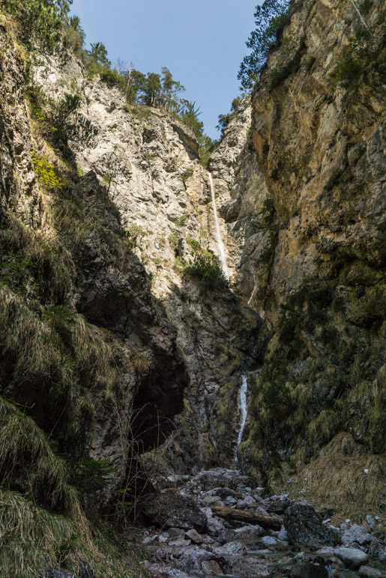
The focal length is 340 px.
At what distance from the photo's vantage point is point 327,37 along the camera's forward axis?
13.1 m

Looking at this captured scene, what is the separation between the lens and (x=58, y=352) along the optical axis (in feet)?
15.1

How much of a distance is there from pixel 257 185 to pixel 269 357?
1967 centimetres

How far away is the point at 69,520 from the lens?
139 inches

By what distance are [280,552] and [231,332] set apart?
15387mm

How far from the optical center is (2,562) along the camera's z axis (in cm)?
262

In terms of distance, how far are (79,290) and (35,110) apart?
512cm

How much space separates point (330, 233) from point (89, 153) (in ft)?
62.3

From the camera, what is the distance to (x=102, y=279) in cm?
721

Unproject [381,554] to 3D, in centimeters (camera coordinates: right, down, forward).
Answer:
(264, 373, 482)

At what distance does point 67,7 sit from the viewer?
12125mm

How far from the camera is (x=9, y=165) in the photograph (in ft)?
18.9

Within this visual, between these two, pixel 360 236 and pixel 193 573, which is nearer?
pixel 193 573

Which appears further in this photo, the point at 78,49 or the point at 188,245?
the point at 78,49

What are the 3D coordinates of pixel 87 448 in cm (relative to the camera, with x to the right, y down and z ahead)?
(-151, 229, 491)

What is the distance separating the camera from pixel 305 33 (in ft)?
47.8

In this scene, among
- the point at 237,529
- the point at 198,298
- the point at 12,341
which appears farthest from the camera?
the point at 198,298

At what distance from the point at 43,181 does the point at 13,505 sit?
6.25 m

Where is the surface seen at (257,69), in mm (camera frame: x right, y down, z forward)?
(3348, -11427, 17844)

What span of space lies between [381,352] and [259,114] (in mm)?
13656

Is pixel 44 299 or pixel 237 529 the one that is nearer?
pixel 44 299

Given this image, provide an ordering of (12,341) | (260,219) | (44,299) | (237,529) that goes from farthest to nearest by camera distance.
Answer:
(260,219) → (237,529) → (44,299) → (12,341)

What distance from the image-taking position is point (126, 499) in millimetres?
6379
